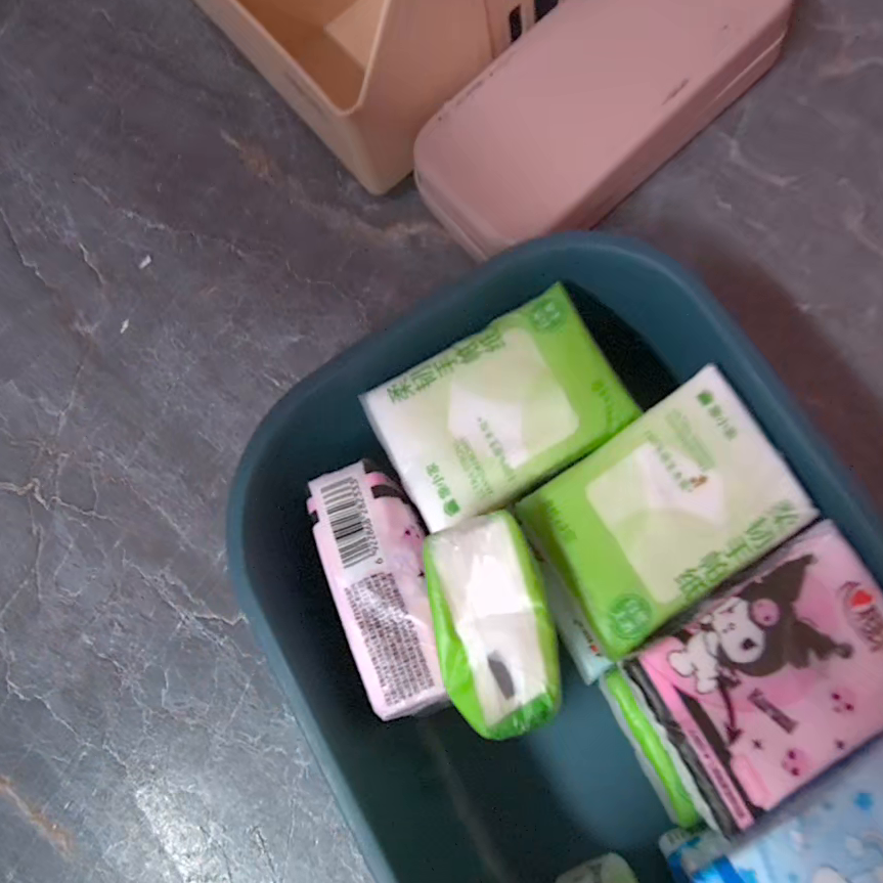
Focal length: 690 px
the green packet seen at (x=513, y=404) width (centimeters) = 5
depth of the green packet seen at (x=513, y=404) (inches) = 8
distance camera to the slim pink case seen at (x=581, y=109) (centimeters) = 27
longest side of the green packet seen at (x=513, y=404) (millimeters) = 71
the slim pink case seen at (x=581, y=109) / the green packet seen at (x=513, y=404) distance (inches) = 5
